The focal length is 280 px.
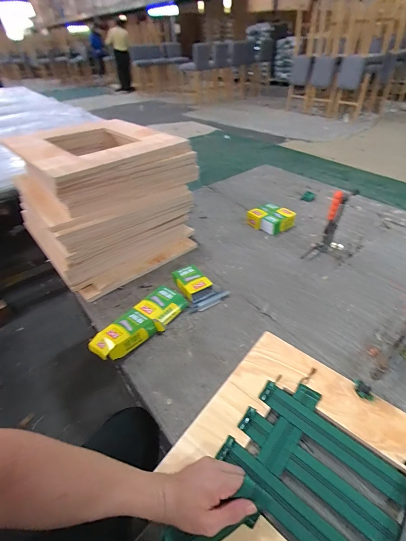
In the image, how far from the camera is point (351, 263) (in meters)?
0.885

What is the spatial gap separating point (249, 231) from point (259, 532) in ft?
2.771

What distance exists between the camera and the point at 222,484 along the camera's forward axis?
39.4cm

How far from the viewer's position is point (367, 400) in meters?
0.550

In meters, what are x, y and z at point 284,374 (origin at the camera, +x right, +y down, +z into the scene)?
(0.173, 0.221, 0.596)

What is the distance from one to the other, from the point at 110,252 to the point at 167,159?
30.8cm

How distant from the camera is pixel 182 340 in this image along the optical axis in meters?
0.693

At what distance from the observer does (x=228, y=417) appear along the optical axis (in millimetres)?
537

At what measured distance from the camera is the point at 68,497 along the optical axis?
1.136 feet

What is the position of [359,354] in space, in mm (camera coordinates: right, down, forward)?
(358, 193, 645)

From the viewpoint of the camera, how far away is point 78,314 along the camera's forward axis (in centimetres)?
144.2

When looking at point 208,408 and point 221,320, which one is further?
point 221,320

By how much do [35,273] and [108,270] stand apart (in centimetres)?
112.3

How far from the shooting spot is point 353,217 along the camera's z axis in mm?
1080

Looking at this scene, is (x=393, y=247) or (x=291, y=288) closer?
(x=291, y=288)

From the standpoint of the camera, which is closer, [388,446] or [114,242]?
[388,446]

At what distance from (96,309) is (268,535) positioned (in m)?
0.601

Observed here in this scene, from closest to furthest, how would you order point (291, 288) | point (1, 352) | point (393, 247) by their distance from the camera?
1. point (291, 288)
2. point (393, 247)
3. point (1, 352)

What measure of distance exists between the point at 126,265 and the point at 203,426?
0.516 m

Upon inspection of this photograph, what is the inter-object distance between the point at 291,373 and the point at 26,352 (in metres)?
1.247

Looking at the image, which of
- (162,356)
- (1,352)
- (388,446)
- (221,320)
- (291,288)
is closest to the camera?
(388,446)

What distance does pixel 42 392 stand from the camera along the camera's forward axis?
1.134 meters

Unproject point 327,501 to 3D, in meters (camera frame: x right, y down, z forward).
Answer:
(0.197, 0.364, 0.443)
